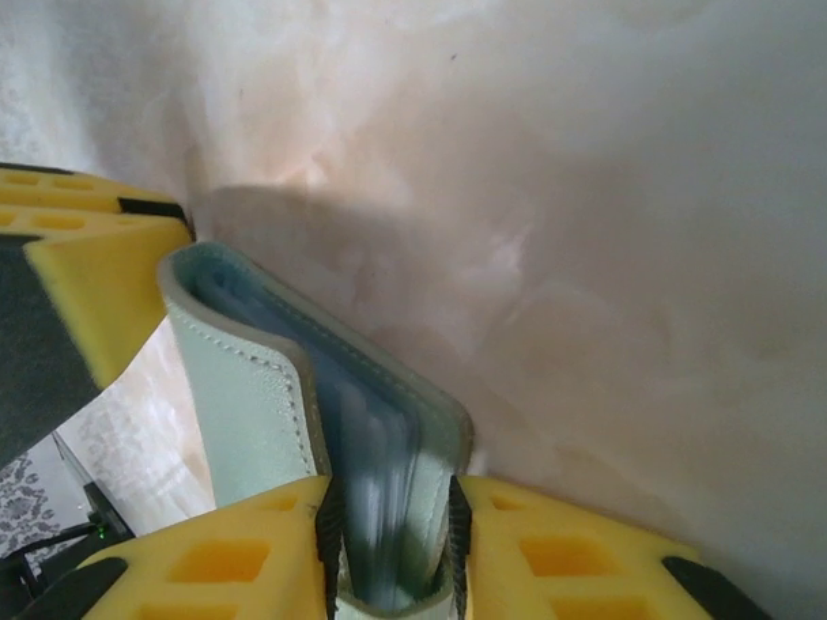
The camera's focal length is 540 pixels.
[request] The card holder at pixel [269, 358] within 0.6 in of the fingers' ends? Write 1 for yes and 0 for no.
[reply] 0
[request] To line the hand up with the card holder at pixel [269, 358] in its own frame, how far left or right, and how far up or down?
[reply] left: 0.9 in, up: 0.9 in
